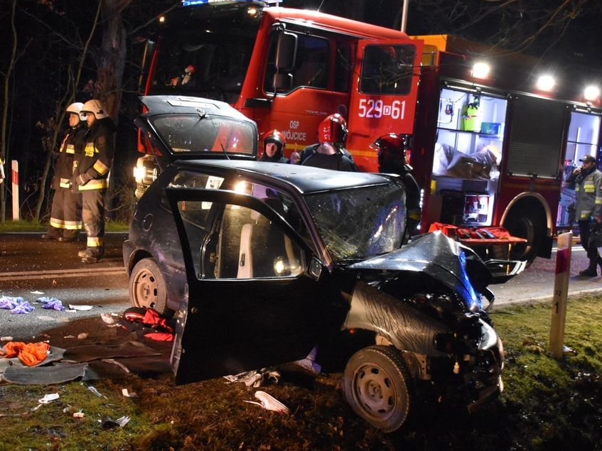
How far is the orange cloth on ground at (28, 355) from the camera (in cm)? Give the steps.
Endpoints: (0, 353), (48, 354)
Actual size ≈ 33.9 cm
Size in the image = sqrt((48 - 0)^2 + (354 - 353)^2) = 48 px
Focal length ≈ 690 px
Depth = focal length * actual size / size in the image = 690 * 33.9 / 48 = 487.3 cm
